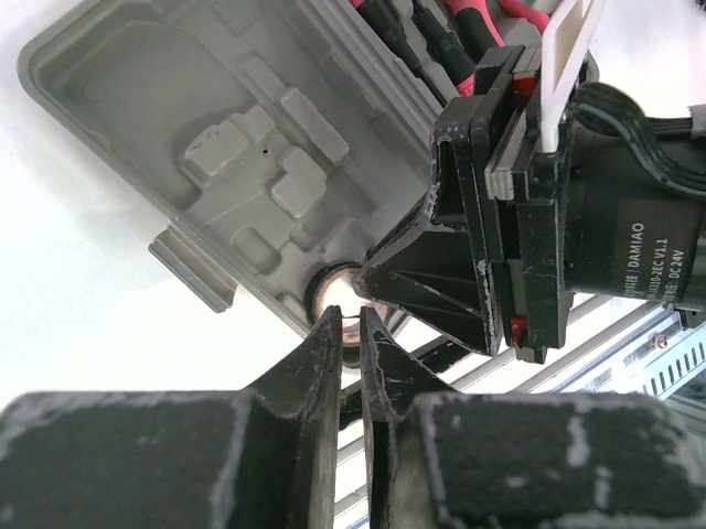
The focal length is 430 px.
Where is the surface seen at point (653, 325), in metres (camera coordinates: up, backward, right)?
(-0.050, -0.349, 0.244)

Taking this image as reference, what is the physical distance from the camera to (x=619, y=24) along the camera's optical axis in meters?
0.313

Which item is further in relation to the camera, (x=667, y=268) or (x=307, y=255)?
(x=307, y=255)

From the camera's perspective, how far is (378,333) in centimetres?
11.8

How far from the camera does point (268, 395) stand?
0.077m

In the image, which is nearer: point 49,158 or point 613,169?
point 613,169

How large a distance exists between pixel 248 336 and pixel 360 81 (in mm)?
145

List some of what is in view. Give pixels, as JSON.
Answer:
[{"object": "ring", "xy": [332, 289]}]

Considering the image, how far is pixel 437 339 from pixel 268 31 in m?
0.199

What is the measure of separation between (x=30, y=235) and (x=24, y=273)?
0.017m

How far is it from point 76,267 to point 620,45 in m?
0.382

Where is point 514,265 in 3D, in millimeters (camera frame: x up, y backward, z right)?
(0, -143, 53)

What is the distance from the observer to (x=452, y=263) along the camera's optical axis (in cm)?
17.8

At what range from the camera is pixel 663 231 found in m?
0.119

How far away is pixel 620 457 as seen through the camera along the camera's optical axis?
3.1cm

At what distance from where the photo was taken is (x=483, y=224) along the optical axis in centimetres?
13.7

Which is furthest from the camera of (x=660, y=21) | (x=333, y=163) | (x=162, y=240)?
(x=660, y=21)

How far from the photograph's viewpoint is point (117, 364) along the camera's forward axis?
201 mm
